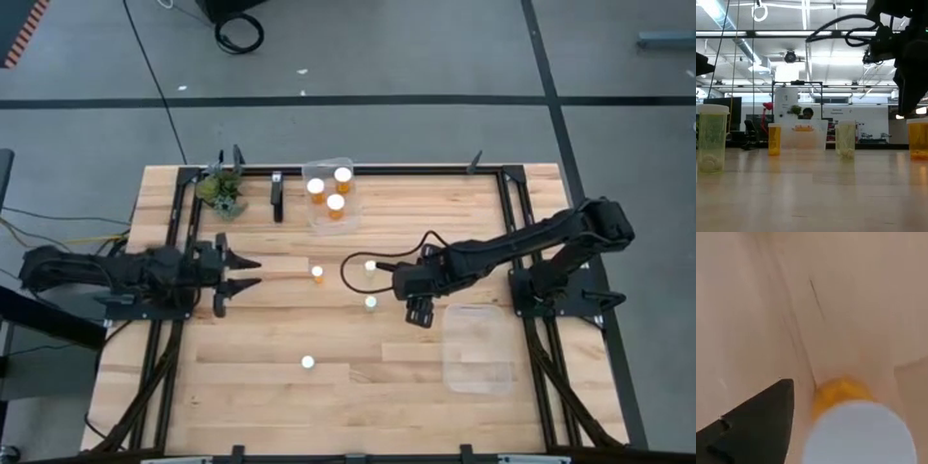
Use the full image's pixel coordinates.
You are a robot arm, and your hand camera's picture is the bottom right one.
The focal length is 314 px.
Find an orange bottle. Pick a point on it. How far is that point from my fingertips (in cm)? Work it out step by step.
Where the fingertips would meet: pixel (873, 390), depth: about 10.9 cm
Orange bottle: pixel (852, 437), depth: about 11.4 cm
Forward = object depth - fingertip depth = 11.4 - 10.9 = 0.5 cm
Right of the fingertips: about -0.7 cm
Down from the fingertips: about 1.8 cm
Total distance = sqrt(forward^2 + right^2 + down^2) = sqrt(0.5^2 + (-0.7)^2 + 1.8^2) = 2.0 cm
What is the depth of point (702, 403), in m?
0.17
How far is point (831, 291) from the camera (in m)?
0.18
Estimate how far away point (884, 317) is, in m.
0.18
